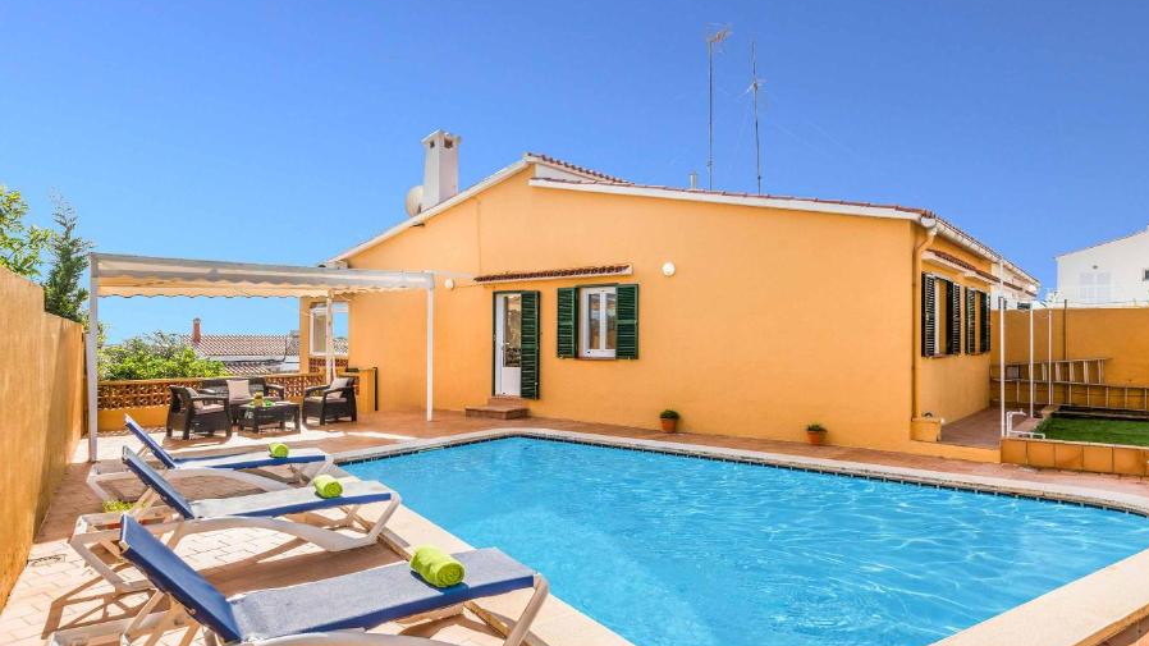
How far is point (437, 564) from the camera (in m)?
4.47
